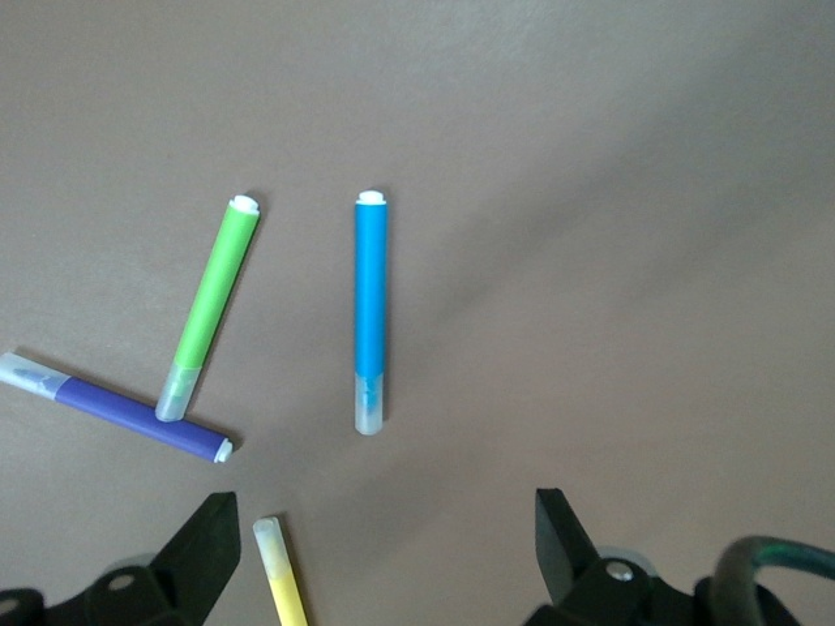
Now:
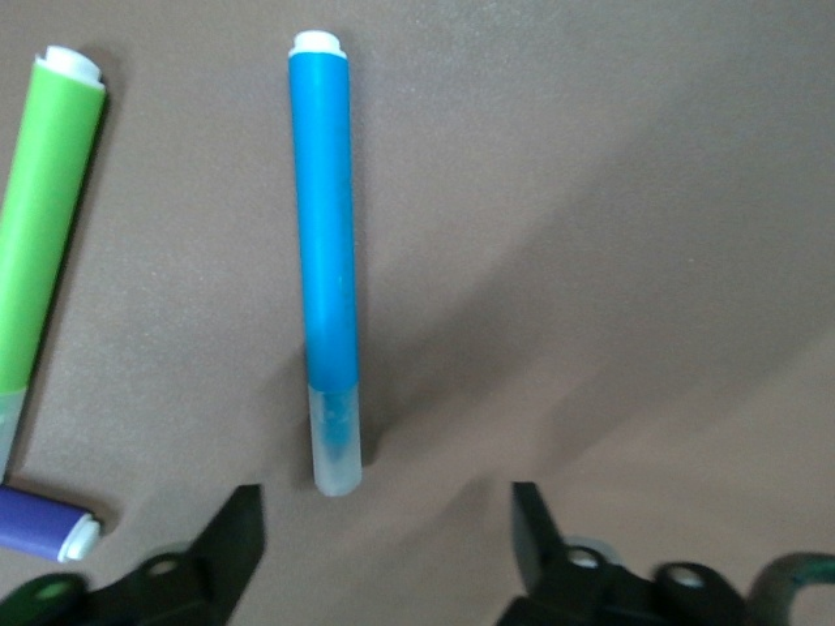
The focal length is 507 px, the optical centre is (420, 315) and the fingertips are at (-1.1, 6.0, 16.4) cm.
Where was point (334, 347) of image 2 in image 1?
[371, 354]
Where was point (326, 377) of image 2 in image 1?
[366, 369]
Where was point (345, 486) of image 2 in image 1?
[372, 430]
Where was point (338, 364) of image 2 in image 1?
[372, 363]
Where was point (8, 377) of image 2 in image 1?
[194, 360]
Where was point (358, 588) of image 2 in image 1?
[376, 492]
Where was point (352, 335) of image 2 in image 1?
[381, 348]
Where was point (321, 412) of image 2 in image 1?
[361, 388]
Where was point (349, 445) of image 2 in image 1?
[376, 407]
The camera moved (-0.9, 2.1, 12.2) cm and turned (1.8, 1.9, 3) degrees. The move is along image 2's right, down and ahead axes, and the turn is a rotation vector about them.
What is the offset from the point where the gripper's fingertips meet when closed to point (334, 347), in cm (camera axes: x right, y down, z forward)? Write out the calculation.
Same point in image 1: (371, 354)
Lens distortion: small
Corrected for the turn = (371, 354) rotated by (-1.8, -1.9, -3) degrees = (356, 373)
Disparity in y = 373 - 347 = 26 px
Pixels from centre = 373 - 315 = 58 px
Depth = (focal length × move down - pixels from centre × move ahead) / disparity = (507 × 2.1 - 58 × 12.2) / 26 = (1064.7 - 707.6) / 26 = 357.1 / 26 = 13.7 cm
Right of the camera = (x - centre x) × depth / focal length = (334 - 420) × 13.7 / 507 = -2.3 cm
Down from the camera = (y - centre y) × depth / focal length = (347 - 315) × 13.7 / 507 = 0.9 cm
Offset = (right, down, depth) - fingertips = (-2.3, 0.9, 13.7) - (-1.1, 6.0, 16.4) = (-1.2, -5.1, -2.7) cm
Between the fingers? no
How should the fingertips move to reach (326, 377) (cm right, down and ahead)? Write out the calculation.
Same point in image 1: (366, 369)
Lens distortion: small
Corrected for the turn = (366, 369) rotated by (-1.8, -1.9, -3) degrees = (352, 389)
Disparity in x = 352 - 326 = 26 px
Pixels from centre = 352 - 420 = -68 px
Depth = (focal length × move right - pixels from centre × move ahead) / disparity = (507 × (-0.9) - (-68) × 12.2) / 26 = (-456.3 - (-829.6)) / 26 = 373.3 / 26 = 14.4 cm
Right of the camera = (x - centre x) × depth / focal length = (326 - 420) × 14.4 / 507 = -2.7 cm
Down from the camera = (y - centre y) × depth / focal length = (377 - 315) × 14.4 / 507 = 1.8 cm
Offset = (right, down, depth) - fingertips = (-2.7, 1.8, 14.4) - (-1.1, 6.0, 16.4) = (-1.6, -4.2, -2.0) cm
Between the fingers? no
